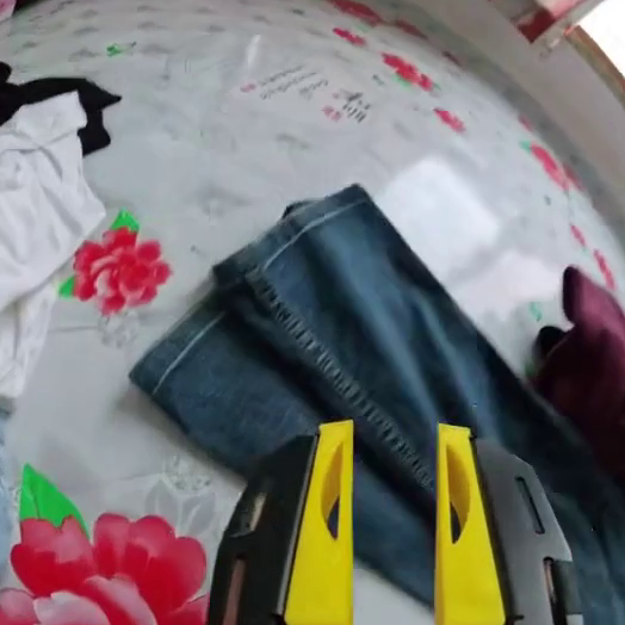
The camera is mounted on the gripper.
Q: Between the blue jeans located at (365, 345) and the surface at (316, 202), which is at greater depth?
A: the surface at (316, 202)
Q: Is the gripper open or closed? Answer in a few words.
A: It is open
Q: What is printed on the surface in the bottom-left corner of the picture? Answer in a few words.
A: A large red flower
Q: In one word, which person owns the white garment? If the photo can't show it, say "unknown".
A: Unknown
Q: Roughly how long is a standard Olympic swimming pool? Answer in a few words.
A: About 50 metres
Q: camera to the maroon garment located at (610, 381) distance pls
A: around 27.0 cm
